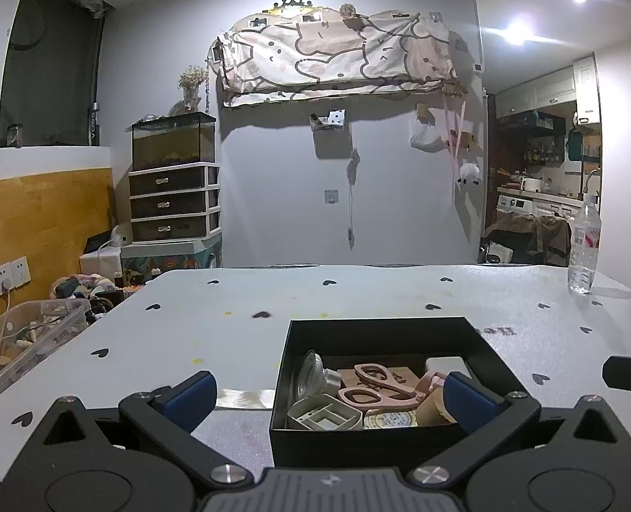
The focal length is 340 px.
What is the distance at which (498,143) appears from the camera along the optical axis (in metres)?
3.15

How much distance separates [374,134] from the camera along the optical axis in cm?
132.0

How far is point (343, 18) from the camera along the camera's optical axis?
46.70 inches

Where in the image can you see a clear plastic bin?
(13,340)

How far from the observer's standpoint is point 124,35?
1230 millimetres

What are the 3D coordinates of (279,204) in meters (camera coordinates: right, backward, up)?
(-0.149, -1.410, 0.212)

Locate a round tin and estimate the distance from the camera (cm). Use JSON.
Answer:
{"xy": [390, 418], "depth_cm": 26.7}

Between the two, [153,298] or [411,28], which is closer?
[153,298]

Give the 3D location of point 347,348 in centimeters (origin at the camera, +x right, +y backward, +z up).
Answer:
(3.5, -36.6, -10.1)

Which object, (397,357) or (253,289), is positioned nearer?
(397,357)

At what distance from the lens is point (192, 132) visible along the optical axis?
1.17 meters

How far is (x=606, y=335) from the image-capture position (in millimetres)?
407

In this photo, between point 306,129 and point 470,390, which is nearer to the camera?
point 470,390

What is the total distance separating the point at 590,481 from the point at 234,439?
290 mm

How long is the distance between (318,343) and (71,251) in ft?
3.98

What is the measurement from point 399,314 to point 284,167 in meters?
0.98

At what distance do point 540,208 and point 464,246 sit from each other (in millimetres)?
1590

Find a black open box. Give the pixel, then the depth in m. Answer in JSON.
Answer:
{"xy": [376, 329], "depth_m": 0.360}

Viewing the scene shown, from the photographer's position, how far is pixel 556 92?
199.6 centimetres

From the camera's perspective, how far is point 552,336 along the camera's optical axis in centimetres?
42.8

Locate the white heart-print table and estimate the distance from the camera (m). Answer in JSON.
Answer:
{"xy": [248, 340], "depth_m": 0.463}
